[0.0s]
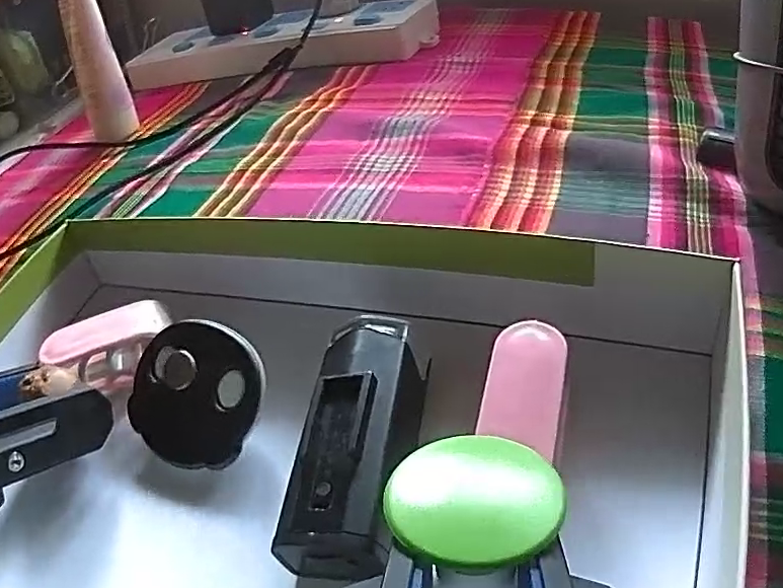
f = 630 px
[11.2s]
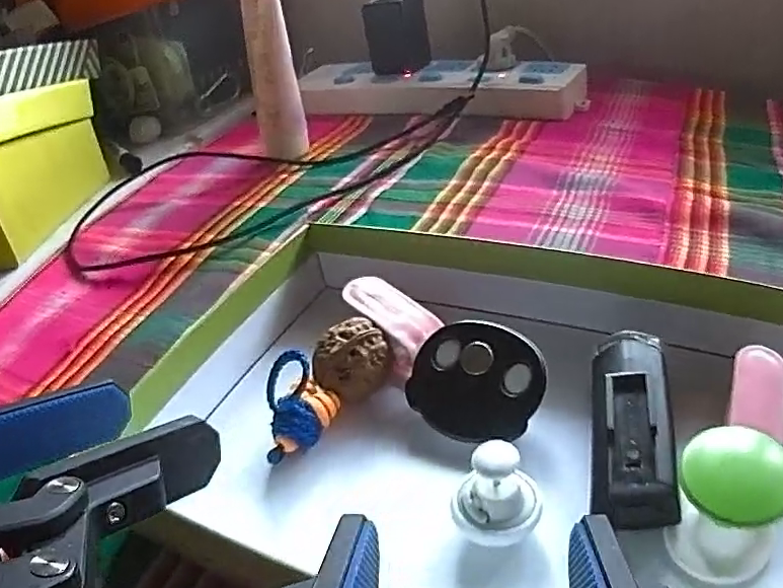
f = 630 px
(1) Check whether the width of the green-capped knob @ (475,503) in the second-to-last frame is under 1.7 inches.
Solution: Yes
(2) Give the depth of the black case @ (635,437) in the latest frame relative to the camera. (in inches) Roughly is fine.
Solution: The camera depth at the black case @ (635,437) in the latest frame is 7 inches.
